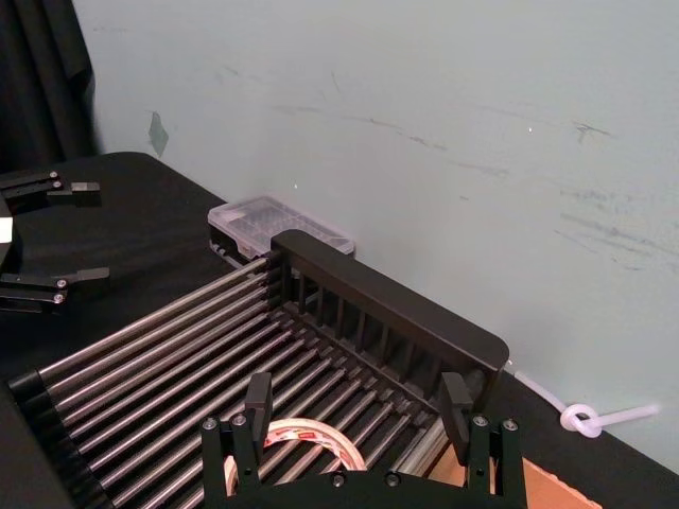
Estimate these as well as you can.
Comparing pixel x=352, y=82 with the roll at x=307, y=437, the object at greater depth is pixel x=352, y=82.
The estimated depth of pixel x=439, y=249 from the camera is 38.2 cm.
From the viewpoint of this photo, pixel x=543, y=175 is 29.3 cm away.
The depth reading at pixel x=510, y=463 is 14.1 cm.
